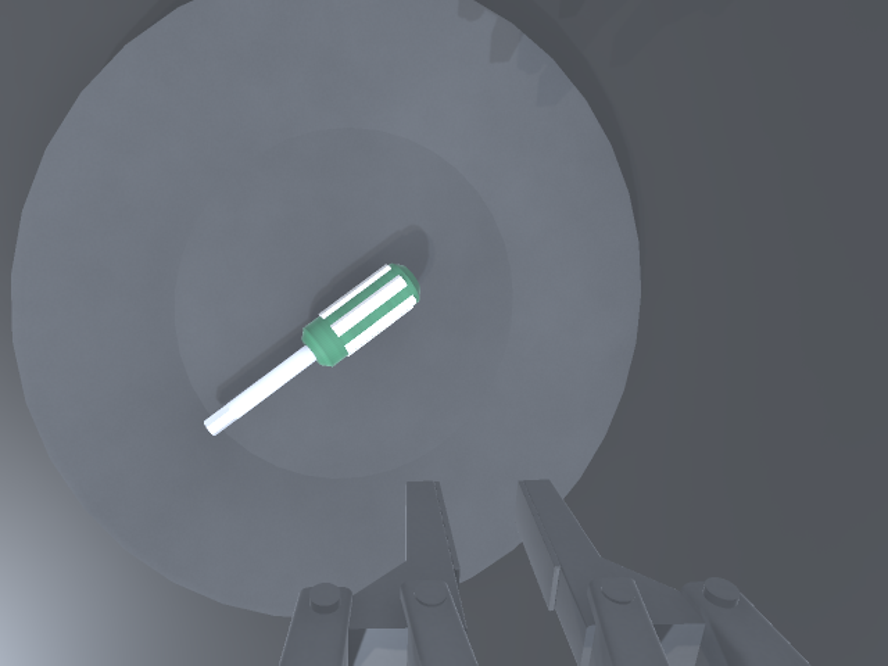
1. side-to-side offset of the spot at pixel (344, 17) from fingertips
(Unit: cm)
Left: 2.4 centimeters.
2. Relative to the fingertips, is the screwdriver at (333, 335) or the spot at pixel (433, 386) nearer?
The screwdriver at (333, 335).
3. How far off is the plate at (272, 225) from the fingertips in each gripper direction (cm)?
Left: 5.0 centimeters / up: 2.4 centimeters / forward: 12.9 centimeters.
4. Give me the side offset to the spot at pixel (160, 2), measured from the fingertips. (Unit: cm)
Left: 8.5 centimeters.
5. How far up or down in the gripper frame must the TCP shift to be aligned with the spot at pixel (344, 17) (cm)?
Up: 9.2 centimeters.
